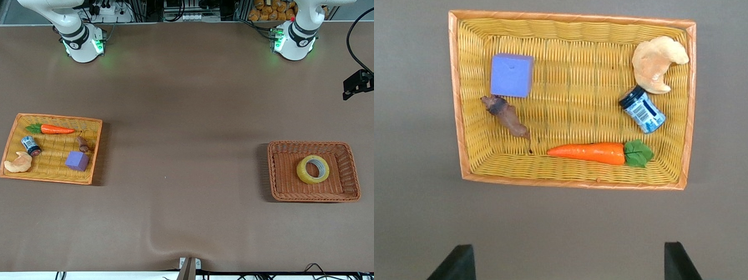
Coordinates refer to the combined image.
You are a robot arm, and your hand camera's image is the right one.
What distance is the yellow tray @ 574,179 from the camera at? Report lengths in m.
0.565
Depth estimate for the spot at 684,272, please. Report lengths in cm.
11.8
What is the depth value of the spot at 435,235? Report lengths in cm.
67.9
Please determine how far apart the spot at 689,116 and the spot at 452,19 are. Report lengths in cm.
40.6
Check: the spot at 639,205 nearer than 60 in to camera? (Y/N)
Y
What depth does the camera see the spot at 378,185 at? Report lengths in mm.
667
